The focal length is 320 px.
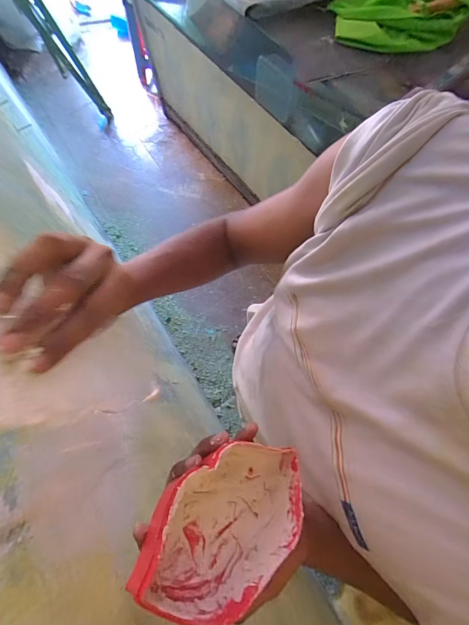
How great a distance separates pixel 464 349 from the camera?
0.192 m

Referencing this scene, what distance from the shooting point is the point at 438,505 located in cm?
22.2

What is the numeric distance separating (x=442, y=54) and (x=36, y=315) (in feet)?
3.672

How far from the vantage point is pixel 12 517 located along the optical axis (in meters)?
0.183

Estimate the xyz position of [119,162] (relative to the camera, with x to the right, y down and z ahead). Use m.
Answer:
(-0.718, -0.945, 1.861)

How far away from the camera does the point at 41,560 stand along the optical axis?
0.186 m

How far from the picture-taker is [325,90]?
84.0cm

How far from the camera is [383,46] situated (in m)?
0.785

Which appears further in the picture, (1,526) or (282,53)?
(282,53)

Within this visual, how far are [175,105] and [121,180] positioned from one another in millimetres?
532

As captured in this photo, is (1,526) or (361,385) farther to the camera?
(361,385)

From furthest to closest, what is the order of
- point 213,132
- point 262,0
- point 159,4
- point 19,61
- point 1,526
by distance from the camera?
1. point 19,61
2. point 213,132
3. point 159,4
4. point 262,0
5. point 1,526

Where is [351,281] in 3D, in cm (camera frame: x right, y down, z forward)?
(8.9, -2.6, 25.0)

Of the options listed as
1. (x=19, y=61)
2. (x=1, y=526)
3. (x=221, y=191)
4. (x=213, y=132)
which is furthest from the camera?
(x=19, y=61)

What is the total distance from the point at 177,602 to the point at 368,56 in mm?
1085

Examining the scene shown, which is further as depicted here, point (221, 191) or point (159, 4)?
point (221, 191)

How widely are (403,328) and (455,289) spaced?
1.56 inches

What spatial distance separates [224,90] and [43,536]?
1433 mm

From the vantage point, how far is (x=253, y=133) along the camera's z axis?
1243 millimetres

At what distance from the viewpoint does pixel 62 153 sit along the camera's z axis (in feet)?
5.693

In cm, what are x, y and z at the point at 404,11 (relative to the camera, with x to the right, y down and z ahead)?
(43.8, -78.4, 78.2)

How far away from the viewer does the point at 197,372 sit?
154.0 cm

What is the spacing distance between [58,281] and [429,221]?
23.2cm
